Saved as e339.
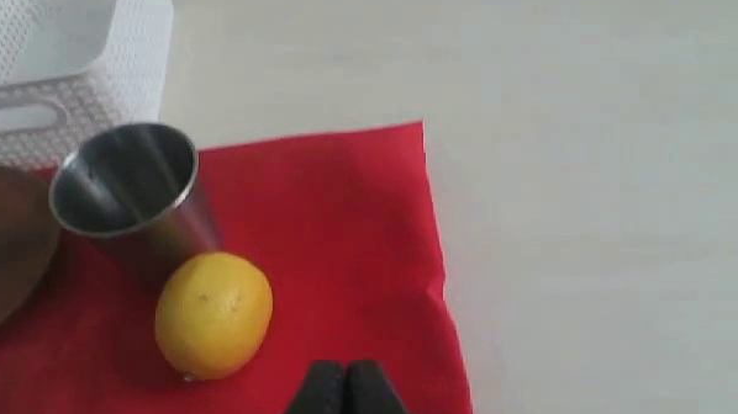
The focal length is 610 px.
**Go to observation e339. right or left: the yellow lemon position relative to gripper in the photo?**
left

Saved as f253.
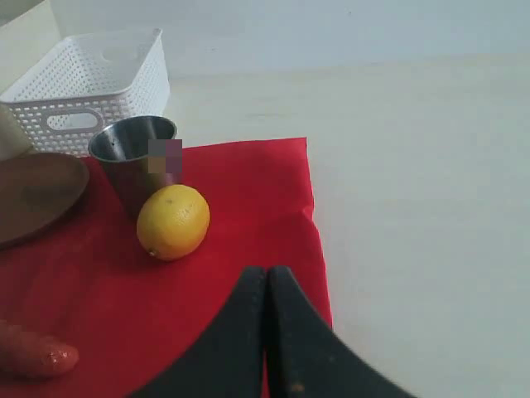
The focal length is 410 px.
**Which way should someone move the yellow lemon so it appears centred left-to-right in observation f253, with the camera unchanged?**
right

